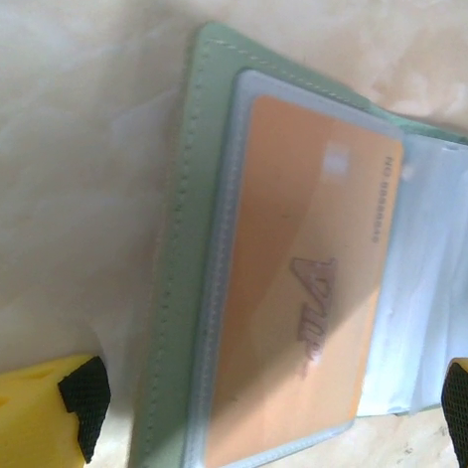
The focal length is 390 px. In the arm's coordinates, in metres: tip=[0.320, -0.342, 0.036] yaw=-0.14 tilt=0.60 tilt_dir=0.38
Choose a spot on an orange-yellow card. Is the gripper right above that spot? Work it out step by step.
Orange-yellow card: pixel (320, 174)
Where the gripper would land: (268, 370)
Offset right in the image ≈ 0.014 m
Offset up in the image ≈ 0.047 m
Image right, in the arm's axes = (cos(yaw), sin(yaw)) = (cos(-0.14), sin(-0.14)) = (0.990, -0.140)
Image up, in the arm's axes = (-sin(yaw), cos(yaw)) = (0.140, 0.990)
Move = offset right × image right + offset up × image up = 0.014 × (0.990, -0.140) + 0.047 × (0.140, 0.990) = (0.020, 0.045) m
Goal = tip + move = (0.320, -0.342) + (0.020, 0.045) = (0.340, -0.297) m
Length of the move = √(0.020² + 0.045²) = 0.049 m
Lined up (within 0.02 m)? 0.049 ≥ 0.02, so no
